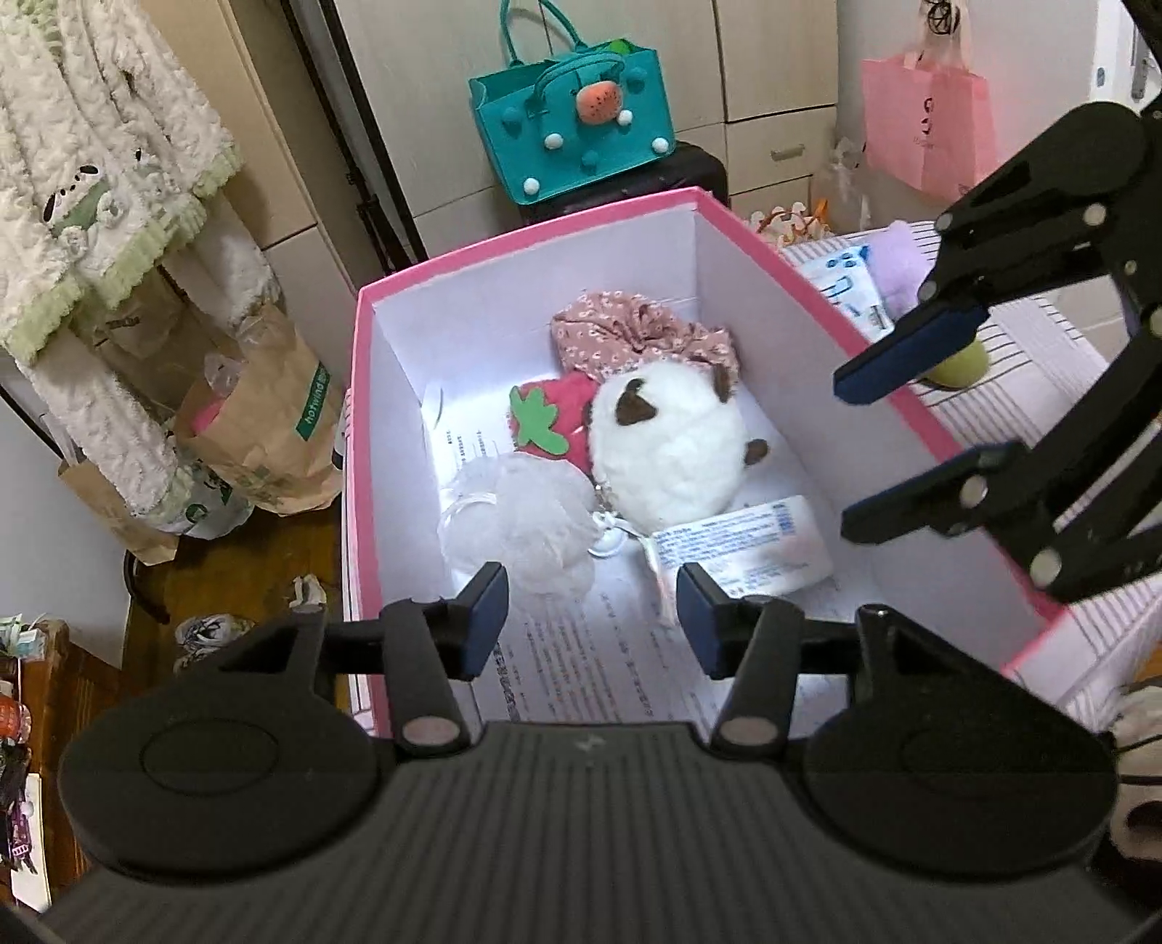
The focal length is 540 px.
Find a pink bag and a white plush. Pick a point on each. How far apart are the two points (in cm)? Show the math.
Pink bag: at (926, 110), depth ~ 70.7 cm
White plush: at (667, 470), depth ~ 22.8 cm
Difference in the image plane ~ 87.5 cm
Depth difference = 70.7 - 22.8 = 47.9 cm
Total distance = sqrt(difference in the image plane**2 + depth difference**2) = sqrt(87.5**2 + 47.9**2) = 99.8 cm
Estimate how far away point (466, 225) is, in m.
0.94
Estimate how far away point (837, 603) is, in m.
0.23
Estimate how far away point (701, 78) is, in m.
0.87
